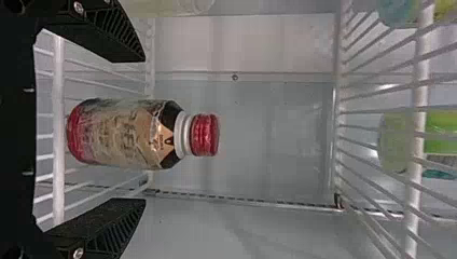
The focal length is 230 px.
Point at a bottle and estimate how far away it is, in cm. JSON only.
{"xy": [127, 134], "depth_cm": 19.0}
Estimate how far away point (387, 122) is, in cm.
20.3
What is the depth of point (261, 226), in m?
0.267
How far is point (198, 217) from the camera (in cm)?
28.2
